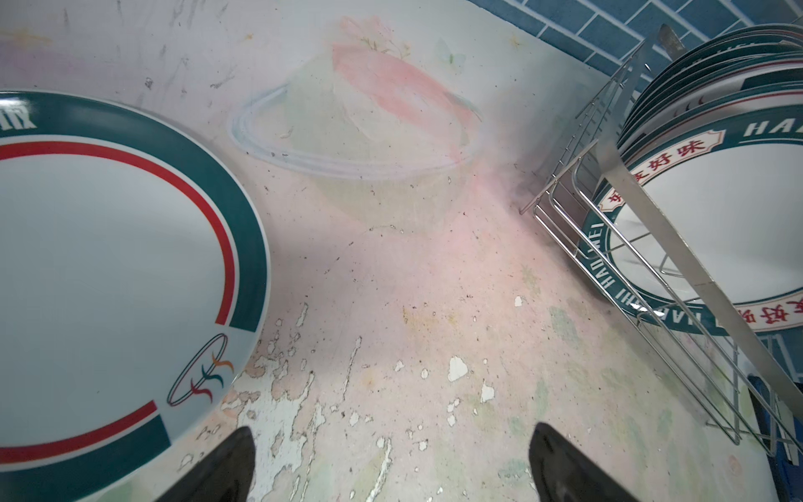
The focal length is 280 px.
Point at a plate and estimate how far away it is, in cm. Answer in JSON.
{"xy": [135, 270], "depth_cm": 17.2}
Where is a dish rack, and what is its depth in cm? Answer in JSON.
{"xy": [707, 361], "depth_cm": 39.9}
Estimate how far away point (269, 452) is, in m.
0.176
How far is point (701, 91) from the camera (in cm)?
23.7
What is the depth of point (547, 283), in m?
0.311
